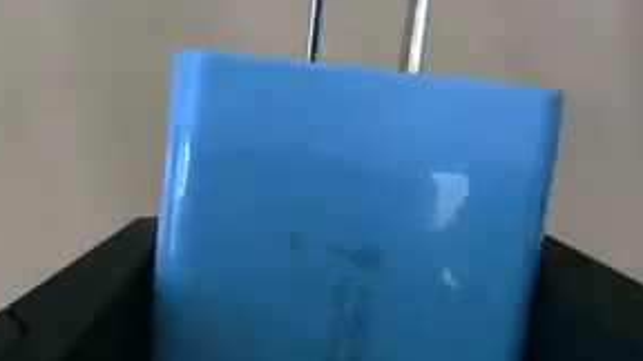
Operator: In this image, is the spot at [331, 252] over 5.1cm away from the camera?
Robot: yes
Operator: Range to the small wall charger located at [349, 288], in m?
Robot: approx. 0.080m
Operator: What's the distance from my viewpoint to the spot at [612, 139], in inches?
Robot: approx. 6.8in
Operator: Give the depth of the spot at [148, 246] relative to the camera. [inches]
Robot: approx. 3.6in
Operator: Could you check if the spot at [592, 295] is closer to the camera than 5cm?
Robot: no
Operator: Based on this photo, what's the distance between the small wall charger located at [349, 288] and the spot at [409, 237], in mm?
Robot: approx. 9mm
